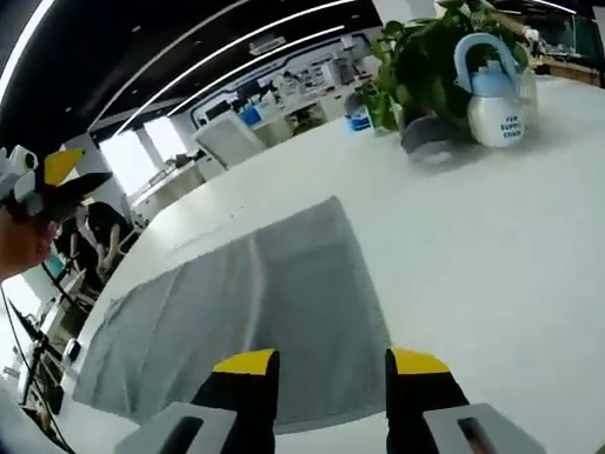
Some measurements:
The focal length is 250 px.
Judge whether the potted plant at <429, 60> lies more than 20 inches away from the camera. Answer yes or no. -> no
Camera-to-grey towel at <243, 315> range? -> 11.2 inches
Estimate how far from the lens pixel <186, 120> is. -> 241.9 inches
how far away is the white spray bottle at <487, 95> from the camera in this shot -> 11.0 inches
